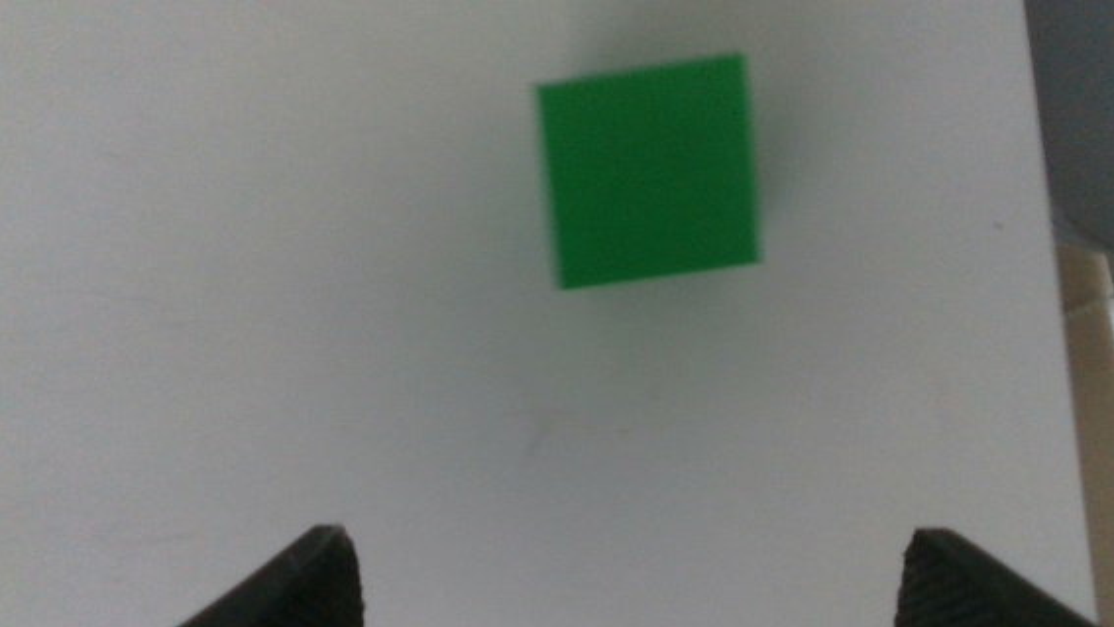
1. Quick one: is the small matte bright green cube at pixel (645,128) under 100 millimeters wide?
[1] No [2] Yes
2
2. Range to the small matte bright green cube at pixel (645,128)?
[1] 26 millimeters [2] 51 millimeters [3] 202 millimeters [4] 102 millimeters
3
